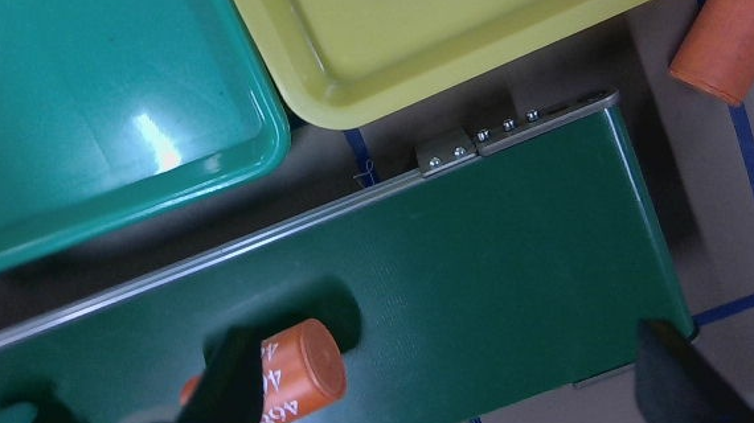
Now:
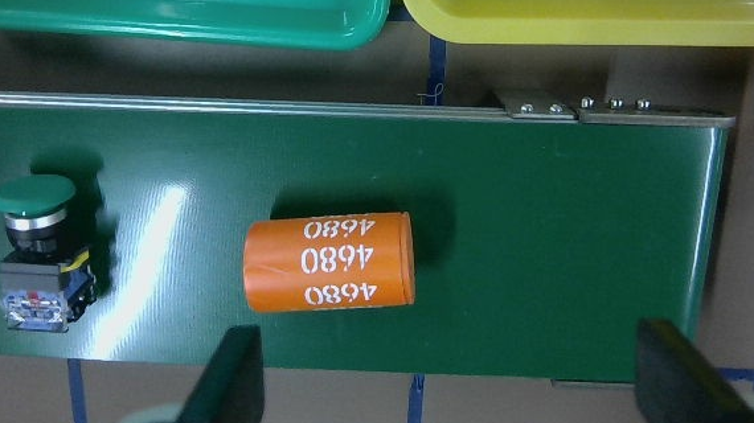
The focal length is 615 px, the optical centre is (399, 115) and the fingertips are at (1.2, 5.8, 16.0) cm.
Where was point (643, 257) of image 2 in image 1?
[601, 250]
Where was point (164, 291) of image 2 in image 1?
out of view
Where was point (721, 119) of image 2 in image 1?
[607, 99]
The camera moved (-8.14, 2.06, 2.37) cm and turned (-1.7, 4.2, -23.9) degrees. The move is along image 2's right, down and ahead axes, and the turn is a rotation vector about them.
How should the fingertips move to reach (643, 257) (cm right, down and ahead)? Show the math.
In image 1: (601, 250)
Lens distortion: small
With the camera's turn undone = (601, 250) rotated by (1.7, -4.2, 23.9) degrees = (486, 289)
Parallax in x = 486 - 643 = -157 px
Pixels from centre = 486 - 399 = 87 px
Depth = (focal length * move right - pixels from centre * move ahead) / parallax = (615 * (-8.14) - 87 * 2.37) / (-157) = (-5006.1 - 206.19) / (-157) = -5212.29 / (-157) = 33.2 cm
Right of the camera = (x - centre x) * depth / focal length = (643 - 399) * 33.2 / 615 = 13.2 cm
Down from the camera = (y - centre y) * depth / focal length = (257 - 115) * 33.2 / 615 = 7.7 cm
From the fingertips = (right, down, depth) - fingertips = (13.2, 7.7, 33.2) - (1.2, 5.8, 16.0) = (12.0, 1.9, 17.2) cm
Between the fingers? no
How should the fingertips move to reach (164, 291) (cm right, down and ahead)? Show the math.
In image 1: out of view, so can't triangulate
Estimated depth: about 34.1 cm
Right of the camera = (x - centre x) * depth / focal length = (164 - 399) * 34.1 / 615 = -13.0 cm
Down from the camera = (y - centre y) * depth / focal length = (291 - 115) * 34.1 / 615 = 9.8 cm
From the fingertips = (right, down, depth) - fingertips = (-13.0, 9.8, 34.1) - (1.2, 5.8, 16.0) = (-14.2, 4.0, 18.1) cm
Between the fingers? no
